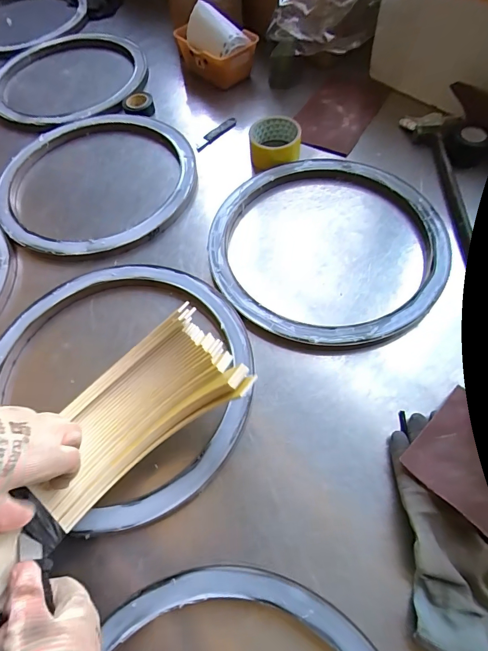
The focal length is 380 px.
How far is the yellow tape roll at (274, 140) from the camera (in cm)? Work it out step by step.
Edge pixels: (273, 116), (273, 167)
Actual size ≈ 8.8 cm
Size in the image = 167 - 116 = 51 px
Distance = focal length × actual size / size in the image = 380 × 8.8 / 51 = 65.6 cm
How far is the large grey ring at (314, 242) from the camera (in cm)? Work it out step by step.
Edge pixels: (206, 248), (452, 248)
Actual size ≈ 35.6 cm
Size in the image = 452 - 206 = 246 px
Distance = focal length × actual size / size in the image = 380 × 35.6 / 246 = 55.0 cm
